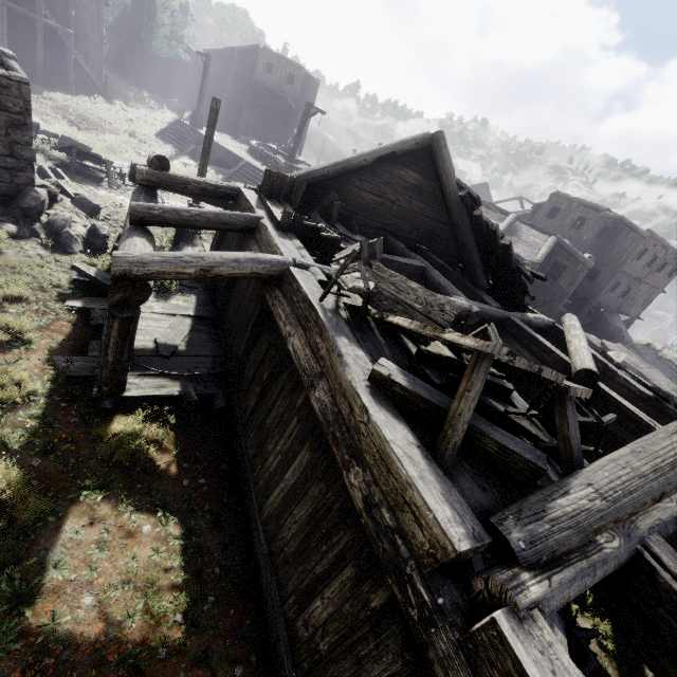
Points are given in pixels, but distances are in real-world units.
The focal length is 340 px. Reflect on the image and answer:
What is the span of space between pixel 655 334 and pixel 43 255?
276 ft

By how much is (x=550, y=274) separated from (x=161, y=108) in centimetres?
3977

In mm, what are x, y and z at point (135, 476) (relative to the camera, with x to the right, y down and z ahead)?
(-3100, 2112, 5180)

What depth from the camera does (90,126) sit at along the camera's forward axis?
2119 centimetres

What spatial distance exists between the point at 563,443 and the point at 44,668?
545 centimetres

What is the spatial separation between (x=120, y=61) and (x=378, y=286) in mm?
61906

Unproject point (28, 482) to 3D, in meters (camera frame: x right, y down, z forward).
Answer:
(-3.97, 1.85, 4.33)

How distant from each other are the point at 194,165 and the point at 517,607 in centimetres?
2684

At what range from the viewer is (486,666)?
2.13 metres

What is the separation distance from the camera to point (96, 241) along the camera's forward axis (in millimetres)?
9688

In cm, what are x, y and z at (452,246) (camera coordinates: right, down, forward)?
(432, -348, 1286)

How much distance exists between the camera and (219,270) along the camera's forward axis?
5.08m

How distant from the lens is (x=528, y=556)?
2.50 meters

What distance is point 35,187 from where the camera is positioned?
9008 millimetres

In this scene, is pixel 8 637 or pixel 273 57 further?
pixel 273 57

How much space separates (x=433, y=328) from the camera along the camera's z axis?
3.53 m

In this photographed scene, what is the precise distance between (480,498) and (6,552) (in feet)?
17.0

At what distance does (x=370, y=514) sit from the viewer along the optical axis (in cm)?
304

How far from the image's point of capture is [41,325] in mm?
6457

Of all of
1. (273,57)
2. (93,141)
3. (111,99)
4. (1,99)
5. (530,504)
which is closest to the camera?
(530,504)

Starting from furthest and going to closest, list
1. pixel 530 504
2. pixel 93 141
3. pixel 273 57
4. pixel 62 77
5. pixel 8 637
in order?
pixel 273 57, pixel 62 77, pixel 93 141, pixel 8 637, pixel 530 504

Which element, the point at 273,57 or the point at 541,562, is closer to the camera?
the point at 541,562

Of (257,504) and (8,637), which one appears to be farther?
(257,504)
